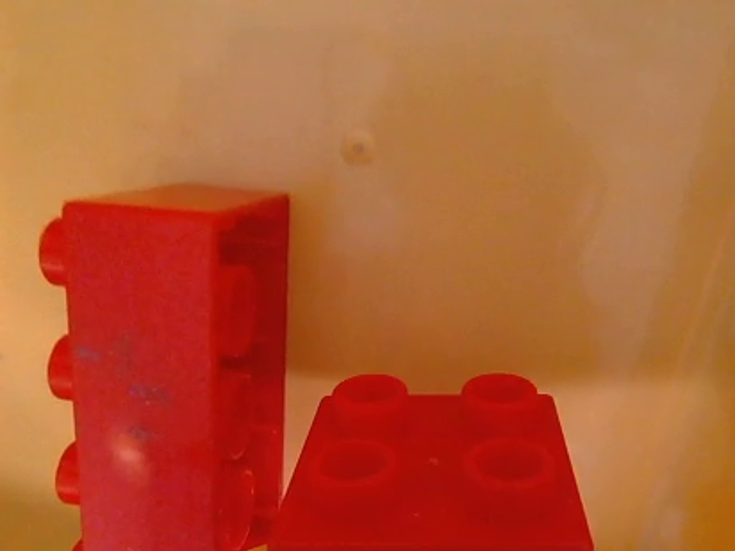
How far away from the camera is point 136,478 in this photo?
0.301 feet

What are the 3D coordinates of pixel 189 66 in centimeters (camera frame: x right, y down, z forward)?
(-2.7, -3.2, 11.3)

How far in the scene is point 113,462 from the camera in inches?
3.61

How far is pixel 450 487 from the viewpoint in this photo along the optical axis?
0.236ft

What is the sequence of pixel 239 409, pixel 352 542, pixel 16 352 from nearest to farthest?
pixel 352 542 < pixel 239 409 < pixel 16 352

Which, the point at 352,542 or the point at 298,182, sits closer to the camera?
the point at 352,542

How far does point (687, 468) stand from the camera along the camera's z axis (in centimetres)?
11.0

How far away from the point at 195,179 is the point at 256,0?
29mm

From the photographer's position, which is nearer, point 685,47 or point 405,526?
point 405,526

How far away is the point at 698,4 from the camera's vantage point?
0.099 m

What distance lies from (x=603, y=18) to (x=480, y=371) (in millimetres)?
57

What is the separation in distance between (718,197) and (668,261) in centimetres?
1.2

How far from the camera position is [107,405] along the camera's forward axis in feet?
0.296

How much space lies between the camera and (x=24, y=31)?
0.115 meters

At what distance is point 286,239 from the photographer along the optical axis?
0.112 m

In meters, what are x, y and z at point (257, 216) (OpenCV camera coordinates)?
(-0.015, -0.008, 0.099)

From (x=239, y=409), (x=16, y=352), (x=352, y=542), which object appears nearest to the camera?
(x=352, y=542)

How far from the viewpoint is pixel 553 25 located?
0.337 feet

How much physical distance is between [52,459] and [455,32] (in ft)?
0.333

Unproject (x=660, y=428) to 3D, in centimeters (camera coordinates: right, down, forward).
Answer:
(4.8, 2.5, 11.0)

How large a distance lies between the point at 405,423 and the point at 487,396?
11 millimetres

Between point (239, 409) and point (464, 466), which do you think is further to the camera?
point (239, 409)
